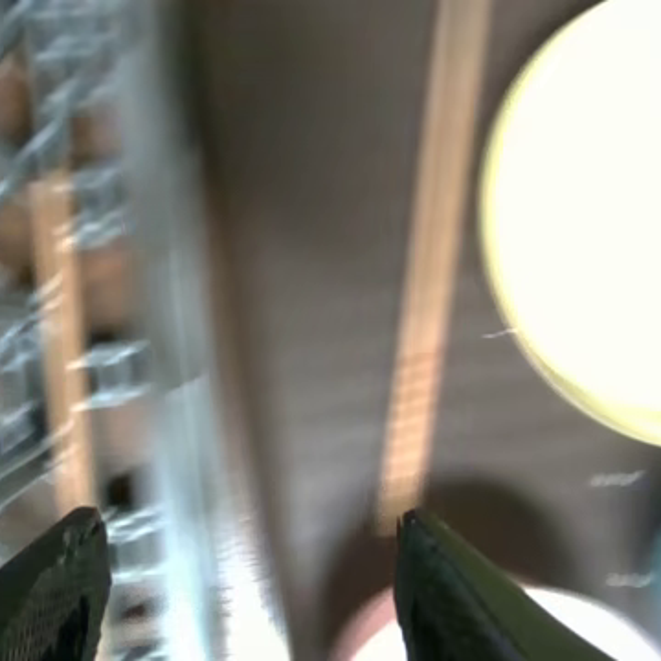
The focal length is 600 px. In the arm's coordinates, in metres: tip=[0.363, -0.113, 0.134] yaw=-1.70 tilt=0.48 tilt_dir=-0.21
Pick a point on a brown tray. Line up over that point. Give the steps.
Brown tray: at (313, 257)
Spot straight below the gripper: (227, 426)
Error right in the picture: about 0.034 m
Error up in the picture: about 0.065 m
Picture right, in the arm's axes = (cos(yaw), sin(yaw)) = (cos(-1.70), sin(-1.70)) = (-0.129, -0.992)
Picture up, in the arm's axes = (-sin(yaw), cos(yaw)) = (0.992, -0.129)
Move = error right * picture right + error up * picture up = 0.034 * (-0.129, -0.992) + 0.065 * (0.992, -0.129) = (0.060, -0.042) m
Goal = tip + move = (0.363, -0.113) + (0.060, -0.042) = (0.423, -0.155) m
Distance to move = sqrt(0.060^2 + (-0.042)^2) = 0.073 m
Lined up before the move (within 0.02 m)? 0.073 >= 0.02, so no
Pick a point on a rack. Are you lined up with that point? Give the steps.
Rack: at (59, 331)
Spot straight below the gripper: (227, 426)
Error right in the picture: about -0.061 m
Error up in the picture: about 0.035 m
Picture right, in the arm's axes = (cos(yaw), sin(yaw)) = (cos(-1.70), sin(-1.70)) = (-0.129, -0.992)
Picture up, in the arm's axes = (-sin(yaw), cos(yaw)) = (0.992, -0.129)
Move = error right * picture right + error up * picture up = -0.061 * (-0.129, -0.992) + 0.035 * (0.992, -0.129) = (0.043, 0.056) m
Goal = tip + move = (0.363, -0.113) + (0.043, 0.056) = (0.406, -0.057) m
Distance to move = sqrt(0.043^2 + 0.056^2) = 0.071 m
Lined up (within 0.02 m)? 0.071 >= 0.02, so no
